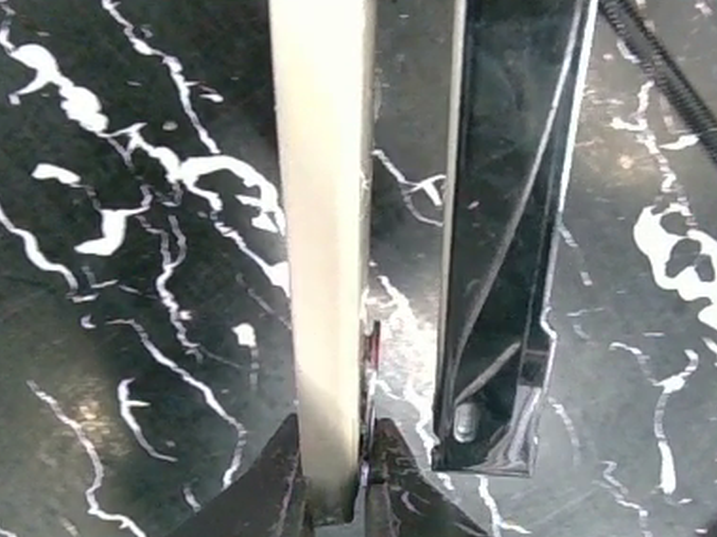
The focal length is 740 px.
From the camera's point of view, is point 700,294 or point 307,34 farther away? Format: JSON
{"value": "point 700,294"}
Is point 436,42 more than 300 mm from where the picture was taken? Format: JSON
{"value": false}
Distance from camera: which is greater, point 210,517 or point 689,388? Format: JSON
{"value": "point 689,388"}
Tell me how far into the scene point 226,403 sits, measured from the camera. In millimetres, please. Format: JSON
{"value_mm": 216}
Please report the distance between the lens and point 683,10. In millimetres, please. Format: JSON
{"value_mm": 247}
